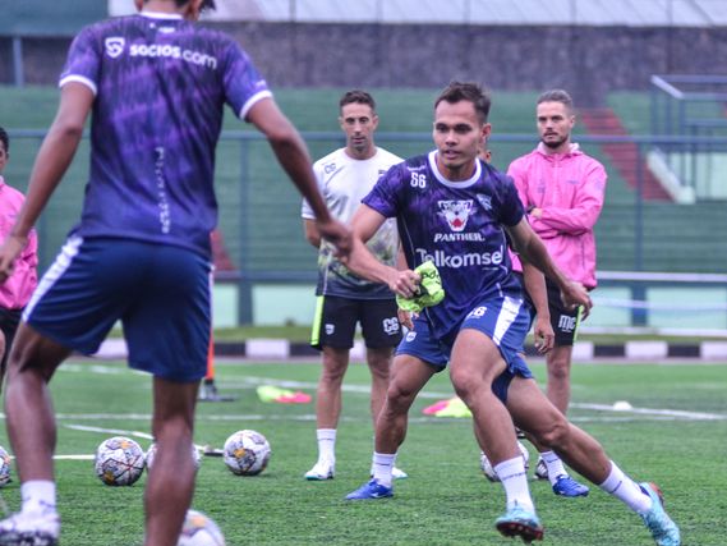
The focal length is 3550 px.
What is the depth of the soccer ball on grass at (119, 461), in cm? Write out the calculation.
Endpoints: (94, 461), (145, 461)
Physical span ≈ 27.3 cm
Span in the image = 145 − 94 = 51 px
Depth = focal length × physical span / span in the image = 3550 × 27.3 / 51 = 1900.3 cm
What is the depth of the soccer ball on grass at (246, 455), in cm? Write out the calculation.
Endpoints: (222, 452), (271, 452)
Physical span ≈ 27.8 cm
Span in the image = 271 − 222 = 49 px
Depth = focal length × physical span / span in the image = 3550 × 27.8 / 49 = 2014.1 cm
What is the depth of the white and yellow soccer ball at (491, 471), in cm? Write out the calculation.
Endpoints: (480, 469), (529, 454)
Physical span ≈ 28.3 cm
Span in the image = √((529 − 480)² + (469 − 454)²) = 51 px
Depth = focal length × physical span / span in the image = 3550 × 28.3 / 51 = 1969.9 cm
